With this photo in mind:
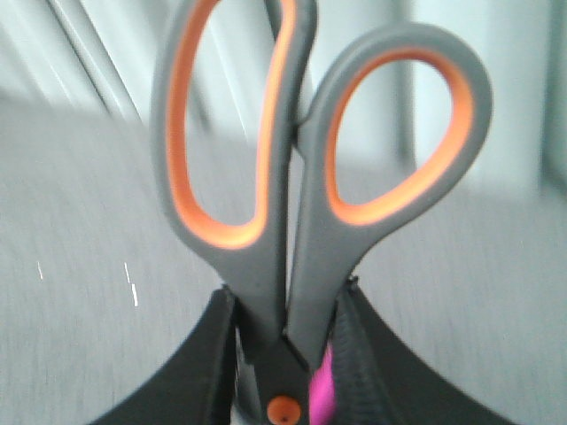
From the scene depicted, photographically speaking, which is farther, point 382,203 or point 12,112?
point 12,112

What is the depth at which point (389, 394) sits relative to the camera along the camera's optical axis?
0.217ft

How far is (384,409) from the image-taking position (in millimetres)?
62

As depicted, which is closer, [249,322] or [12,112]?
[249,322]

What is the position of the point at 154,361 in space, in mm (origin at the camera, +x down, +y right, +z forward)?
(139, -116, 384)

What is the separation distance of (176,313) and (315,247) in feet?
1.109

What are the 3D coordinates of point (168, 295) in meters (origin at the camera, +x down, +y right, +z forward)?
(0.091, -0.117, 0.432)

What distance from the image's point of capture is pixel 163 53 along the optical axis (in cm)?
10.5

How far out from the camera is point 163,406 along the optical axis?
65 mm

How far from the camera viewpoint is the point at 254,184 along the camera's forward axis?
0.529 metres

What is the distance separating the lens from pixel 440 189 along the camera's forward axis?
11.3cm

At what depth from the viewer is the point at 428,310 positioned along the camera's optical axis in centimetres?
37.7

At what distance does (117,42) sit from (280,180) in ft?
1.796

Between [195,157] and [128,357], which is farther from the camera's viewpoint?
[195,157]

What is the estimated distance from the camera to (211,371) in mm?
75

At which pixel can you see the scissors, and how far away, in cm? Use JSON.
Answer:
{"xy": [270, 265], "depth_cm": 10.7}

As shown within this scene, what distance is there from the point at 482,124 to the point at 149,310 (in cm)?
38.2

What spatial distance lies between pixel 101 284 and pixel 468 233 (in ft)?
1.231
